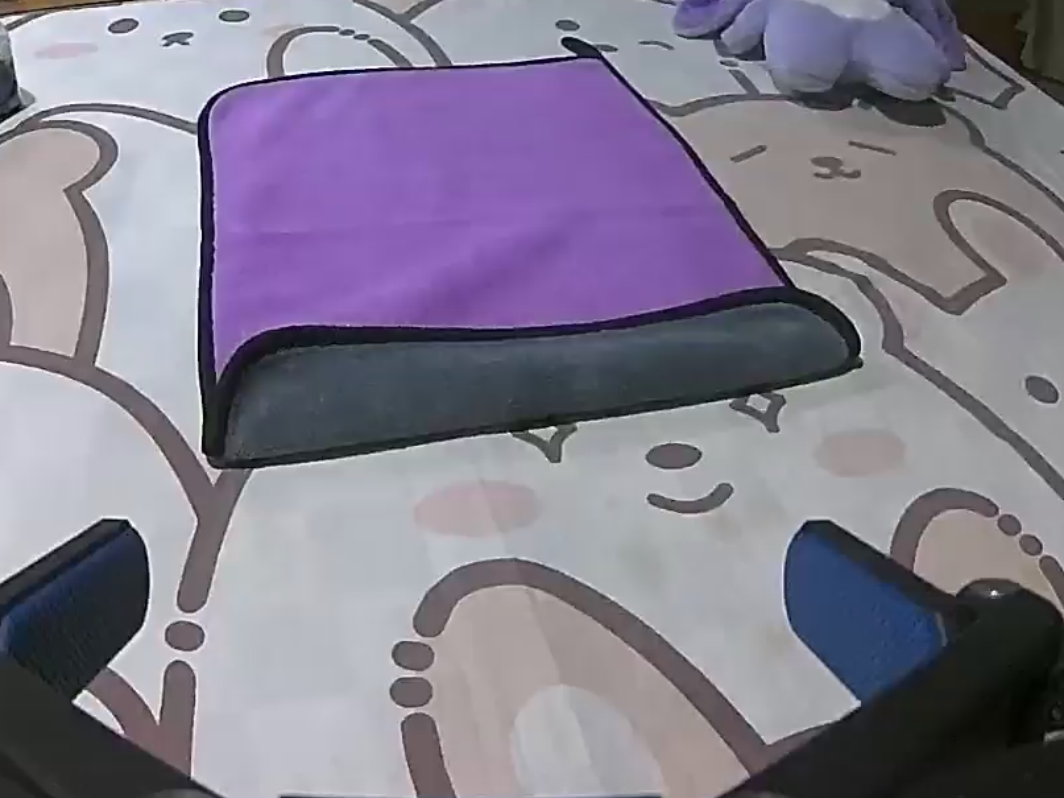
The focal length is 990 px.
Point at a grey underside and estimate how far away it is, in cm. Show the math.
Position in the image: (306, 400)
Endpoints: (527, 335), (539, 425)
Apparent size = sqrt((539 - 527)^2 + (425 - 335)^2) = 91 px
Physical size ≈ 3.9 cm
Distance = focal length * physical size / apparent size = 990 * 3.9 / 91 = 42.4 cm
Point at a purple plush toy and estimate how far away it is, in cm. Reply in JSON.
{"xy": [818, 1], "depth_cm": 68.7}
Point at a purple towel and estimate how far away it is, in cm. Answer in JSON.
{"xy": [481, 203], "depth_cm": 53.8}
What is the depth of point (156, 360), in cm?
42.9
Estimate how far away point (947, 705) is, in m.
0.072
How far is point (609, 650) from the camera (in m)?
0.328
